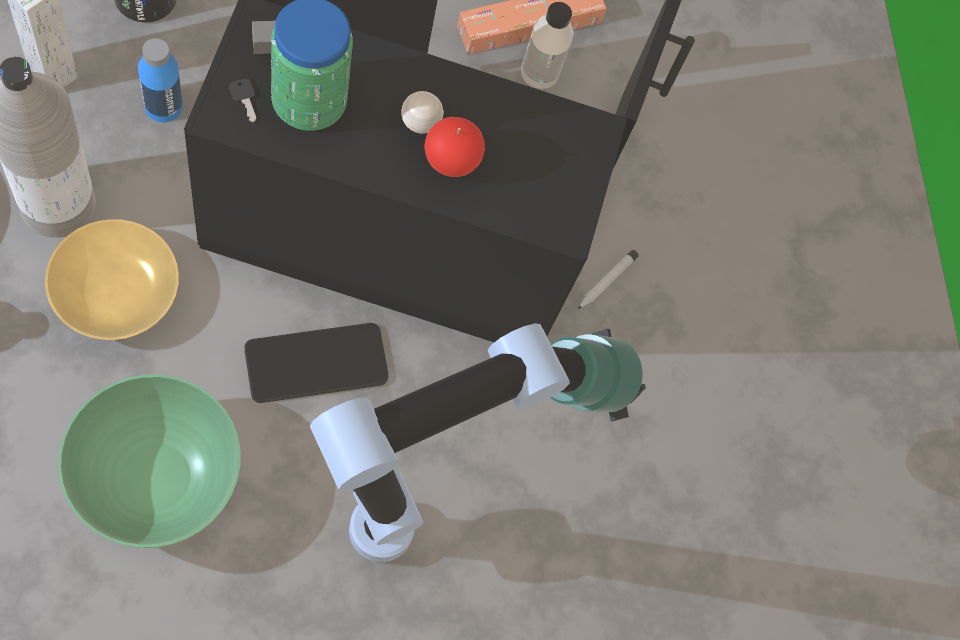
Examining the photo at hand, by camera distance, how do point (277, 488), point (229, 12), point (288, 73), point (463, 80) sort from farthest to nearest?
point (229, 12) → point (277, 488) → point (463, 80) → point (288, 73)

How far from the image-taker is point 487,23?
184.7cm

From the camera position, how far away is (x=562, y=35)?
176.2cm

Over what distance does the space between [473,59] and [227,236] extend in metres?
0.42

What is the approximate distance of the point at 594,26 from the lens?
6.264ft

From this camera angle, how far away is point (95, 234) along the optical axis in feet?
5.53

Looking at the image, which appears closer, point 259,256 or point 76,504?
point 76,504

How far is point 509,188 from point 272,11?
1.032 ft

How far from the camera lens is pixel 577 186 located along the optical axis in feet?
4.89

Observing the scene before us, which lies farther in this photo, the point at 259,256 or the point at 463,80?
the point at 259,256

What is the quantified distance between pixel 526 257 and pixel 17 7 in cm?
64.3

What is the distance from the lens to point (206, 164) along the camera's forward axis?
1.51 metres

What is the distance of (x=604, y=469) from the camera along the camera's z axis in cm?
169.3

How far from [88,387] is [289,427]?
9.16 inches

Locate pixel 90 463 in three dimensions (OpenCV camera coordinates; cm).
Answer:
(-43.0, 15.8, 159.0)

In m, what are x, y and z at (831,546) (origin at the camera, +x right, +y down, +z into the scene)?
(0.414, 0.267, 1.697)

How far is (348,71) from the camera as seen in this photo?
1408mm
